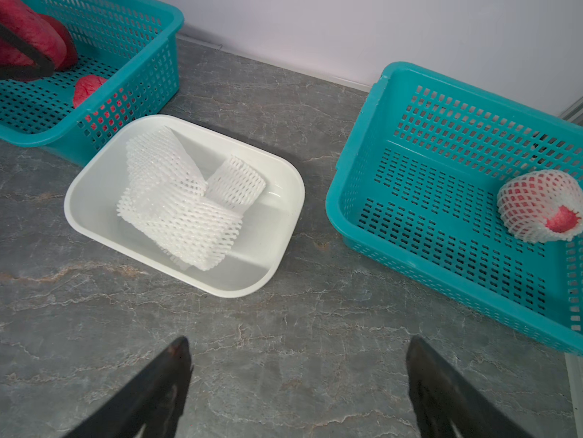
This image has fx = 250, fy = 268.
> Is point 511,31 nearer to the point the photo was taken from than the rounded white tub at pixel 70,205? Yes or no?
No
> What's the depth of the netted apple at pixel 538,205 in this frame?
~292 mm
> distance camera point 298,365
~272 mm
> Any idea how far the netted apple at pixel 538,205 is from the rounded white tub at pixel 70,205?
~536 mm
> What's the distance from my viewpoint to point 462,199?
~369 mm
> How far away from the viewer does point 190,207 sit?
~260 mm
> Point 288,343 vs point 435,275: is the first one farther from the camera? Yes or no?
Yes
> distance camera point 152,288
~297 mm
